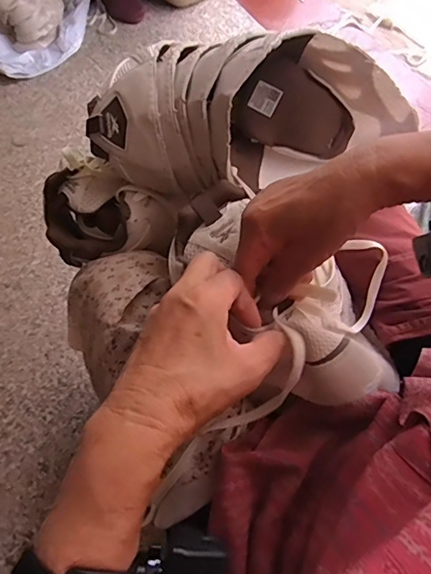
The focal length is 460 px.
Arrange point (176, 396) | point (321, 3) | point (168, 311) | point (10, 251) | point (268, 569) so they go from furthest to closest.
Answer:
1. point (321, 3)
2. point (10, 251)
3. point (268, 569)
4. point (168, 311)
5. point (176, 396)

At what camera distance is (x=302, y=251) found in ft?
0.991

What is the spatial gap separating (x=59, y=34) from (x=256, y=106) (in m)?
1.150

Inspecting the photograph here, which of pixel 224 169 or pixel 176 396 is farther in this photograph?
pixel 224 169

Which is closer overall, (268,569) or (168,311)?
(168,311)

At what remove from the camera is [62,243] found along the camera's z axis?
0.478m

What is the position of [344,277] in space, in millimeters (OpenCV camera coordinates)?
(124, -9, 440)

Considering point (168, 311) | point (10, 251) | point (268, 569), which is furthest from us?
point (10, 251)

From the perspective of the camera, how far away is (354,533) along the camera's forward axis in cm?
28.0

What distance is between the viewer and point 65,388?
871mm

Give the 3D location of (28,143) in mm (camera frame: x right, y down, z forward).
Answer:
(-467, -361, 1160)

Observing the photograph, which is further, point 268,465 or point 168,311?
point 268,465

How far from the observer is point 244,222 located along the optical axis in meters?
0.313

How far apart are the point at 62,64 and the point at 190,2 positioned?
1.388ft

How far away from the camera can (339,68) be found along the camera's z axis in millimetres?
417

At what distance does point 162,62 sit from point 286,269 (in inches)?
9.21

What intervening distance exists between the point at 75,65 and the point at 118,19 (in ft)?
0.709

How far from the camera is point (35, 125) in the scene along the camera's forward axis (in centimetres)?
118.8

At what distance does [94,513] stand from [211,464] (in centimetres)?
15.8

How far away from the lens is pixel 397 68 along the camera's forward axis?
116.1 cm

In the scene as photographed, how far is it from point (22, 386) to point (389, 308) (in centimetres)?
71.2

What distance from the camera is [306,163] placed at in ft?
1.477

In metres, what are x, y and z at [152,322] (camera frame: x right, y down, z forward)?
(-0.039, 0.021, 0.291)
